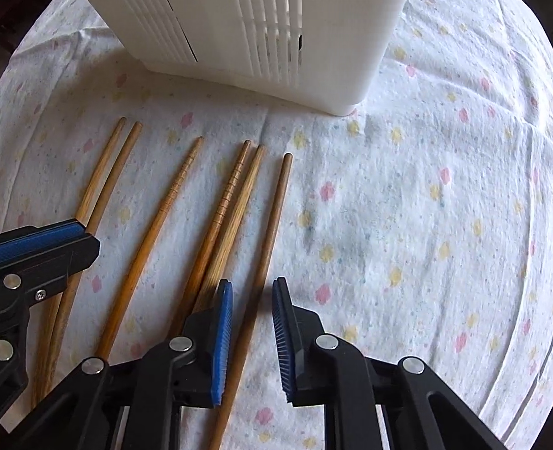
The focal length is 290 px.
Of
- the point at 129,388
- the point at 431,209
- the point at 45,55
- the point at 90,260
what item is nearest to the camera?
the point at 129,388

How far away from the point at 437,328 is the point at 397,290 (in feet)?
0.109

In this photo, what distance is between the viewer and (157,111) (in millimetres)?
145

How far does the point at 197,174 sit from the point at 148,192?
0.029m

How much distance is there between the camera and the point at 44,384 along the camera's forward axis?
0.122 m

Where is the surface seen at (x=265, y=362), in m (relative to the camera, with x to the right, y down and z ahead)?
(-0.004, 0.066, 0.126)

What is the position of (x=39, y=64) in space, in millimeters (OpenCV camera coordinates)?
(-215, -151, 162)

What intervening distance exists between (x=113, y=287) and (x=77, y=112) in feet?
0.403

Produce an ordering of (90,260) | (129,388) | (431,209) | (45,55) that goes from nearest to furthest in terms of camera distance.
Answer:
(129,388) < (90,260) < (431,209) < (45,55)

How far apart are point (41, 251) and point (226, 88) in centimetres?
12.3

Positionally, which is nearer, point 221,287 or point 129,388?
point 129,388

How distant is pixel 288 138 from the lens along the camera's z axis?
0.455 ft

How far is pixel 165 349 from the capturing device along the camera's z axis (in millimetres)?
74

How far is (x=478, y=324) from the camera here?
124 mm

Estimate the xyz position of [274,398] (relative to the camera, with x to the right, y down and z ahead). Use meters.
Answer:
(0.001, 0.086, 0.123)

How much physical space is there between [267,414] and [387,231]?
0.358 ft

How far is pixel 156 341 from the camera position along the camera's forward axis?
12.9cm

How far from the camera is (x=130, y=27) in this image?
102mm

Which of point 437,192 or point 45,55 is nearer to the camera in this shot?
point 437,192

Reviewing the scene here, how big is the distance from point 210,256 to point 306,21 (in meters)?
0.108

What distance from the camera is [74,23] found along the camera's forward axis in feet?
0.548

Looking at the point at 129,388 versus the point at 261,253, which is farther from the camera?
the point at 261,253

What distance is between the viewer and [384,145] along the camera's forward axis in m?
0.137
